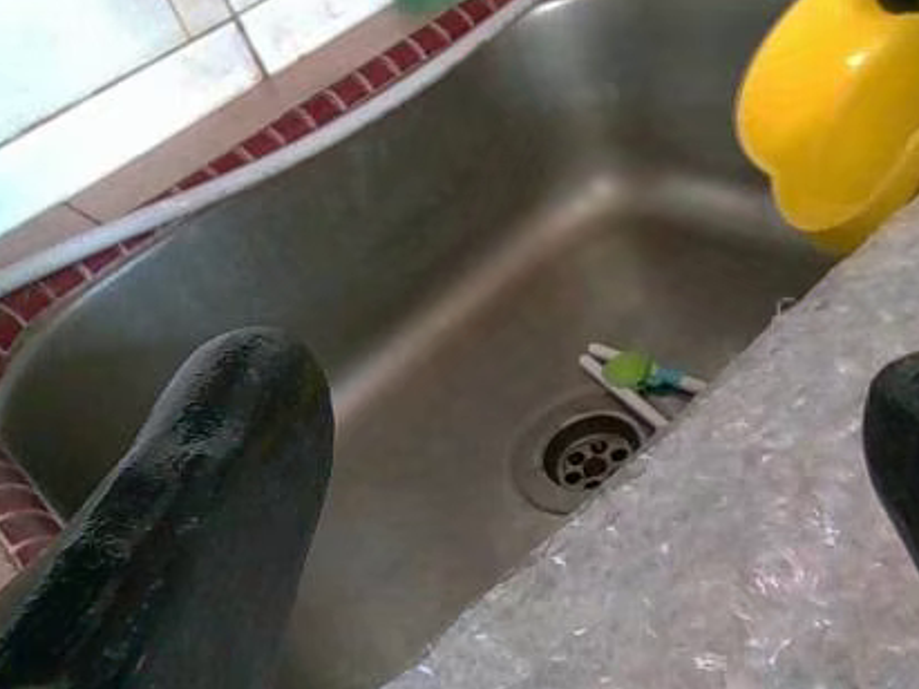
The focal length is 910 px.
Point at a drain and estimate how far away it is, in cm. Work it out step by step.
Pixel: (580, 441)
Edge pixels: (526, 497), (614, 408)
Apparent size = sqrt((614 - 526)^2 + (497 - 408)^2) = 125 px
Actual size ≈ 6.8 cm
Distance = focal length * actual size / apparent size = 910 * 6.8 / 125 = 49.5 cm
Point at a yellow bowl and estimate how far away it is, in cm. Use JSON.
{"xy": [864, 101], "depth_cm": 34.3}
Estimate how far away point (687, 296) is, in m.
0.529
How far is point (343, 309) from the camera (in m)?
0.501
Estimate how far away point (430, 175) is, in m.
0.512
